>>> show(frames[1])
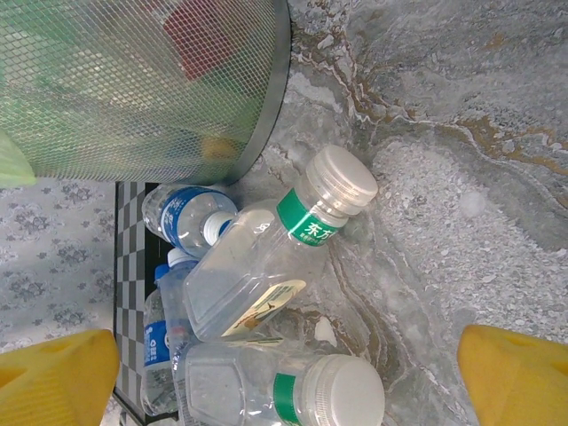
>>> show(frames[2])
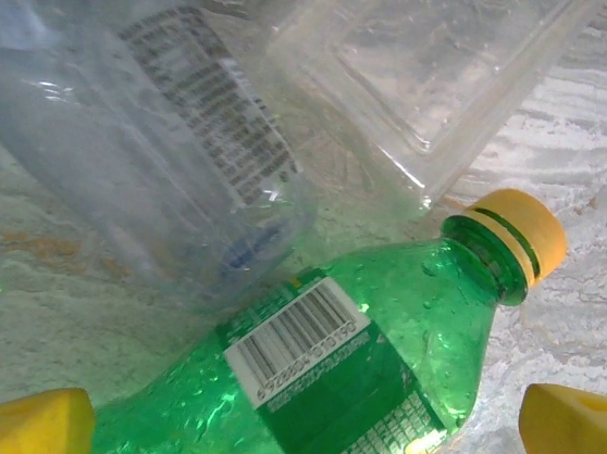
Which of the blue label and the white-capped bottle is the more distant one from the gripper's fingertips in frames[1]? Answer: The blue label.
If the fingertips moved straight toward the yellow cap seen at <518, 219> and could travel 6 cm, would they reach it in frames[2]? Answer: No.
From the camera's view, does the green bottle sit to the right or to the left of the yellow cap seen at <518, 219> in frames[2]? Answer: Left.
